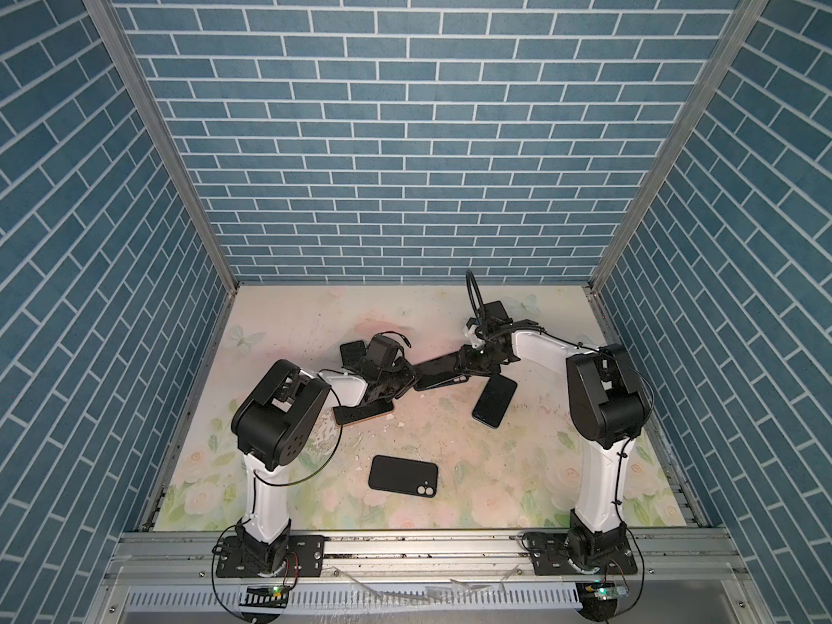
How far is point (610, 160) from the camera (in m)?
0.956
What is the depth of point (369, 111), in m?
0.861
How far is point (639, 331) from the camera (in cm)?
106.3
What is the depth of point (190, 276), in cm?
103.8
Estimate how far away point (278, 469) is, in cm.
54.0
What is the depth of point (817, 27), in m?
0.617
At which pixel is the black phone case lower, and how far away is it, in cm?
(389, 473), 85.4 cm
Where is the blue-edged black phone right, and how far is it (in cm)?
(489, 410), 96.7 cm
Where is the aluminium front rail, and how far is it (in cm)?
(127, 558), 75.7 cm
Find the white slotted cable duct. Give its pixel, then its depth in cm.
(133, 599), 71.2 cm
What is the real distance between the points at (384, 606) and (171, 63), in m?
1.150
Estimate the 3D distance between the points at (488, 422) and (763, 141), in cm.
76.7
